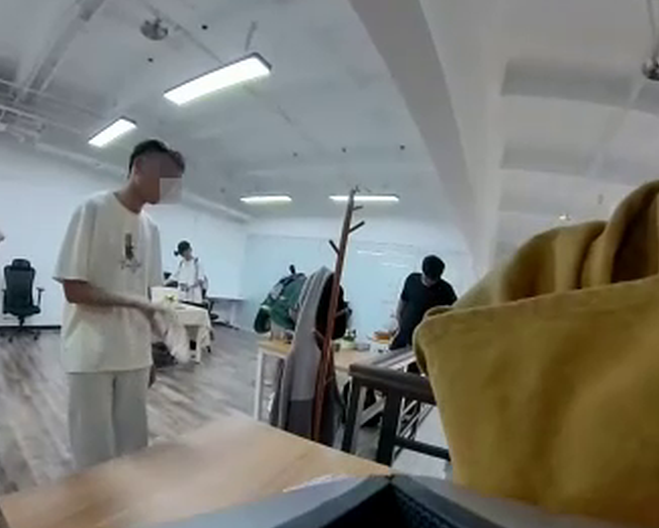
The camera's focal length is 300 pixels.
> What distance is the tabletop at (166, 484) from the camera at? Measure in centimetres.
Somewhere near 56.8 centimetres.
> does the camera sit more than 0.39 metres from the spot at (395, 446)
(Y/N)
Y
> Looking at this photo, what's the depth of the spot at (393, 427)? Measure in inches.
34.4 inches.
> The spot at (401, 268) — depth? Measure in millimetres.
I'd estimate 5221 millimetres.
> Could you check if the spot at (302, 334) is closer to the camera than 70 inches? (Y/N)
Y
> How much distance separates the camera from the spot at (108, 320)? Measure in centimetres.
Close to 103.5 centimetres.
